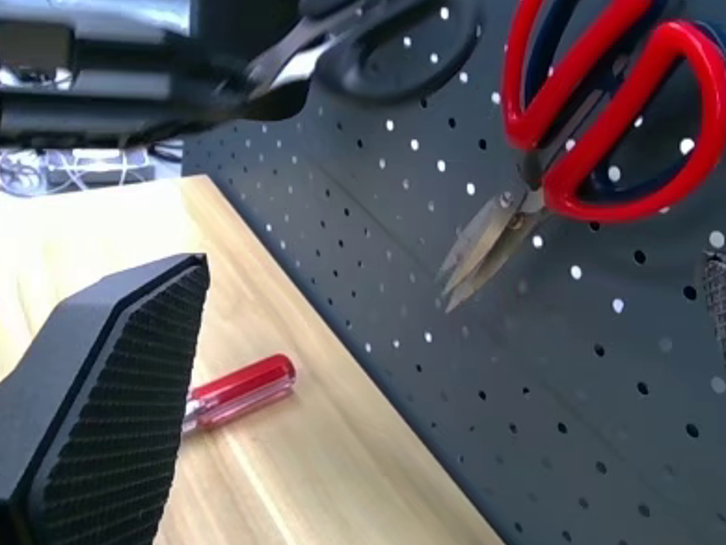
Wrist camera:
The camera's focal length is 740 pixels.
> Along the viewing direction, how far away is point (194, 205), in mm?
596 mm
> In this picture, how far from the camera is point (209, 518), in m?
0.369 m
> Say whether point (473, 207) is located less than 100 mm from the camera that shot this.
no
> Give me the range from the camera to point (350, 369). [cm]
46.9 cm
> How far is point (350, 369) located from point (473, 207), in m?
0.165 m
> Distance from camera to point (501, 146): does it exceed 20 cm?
yes
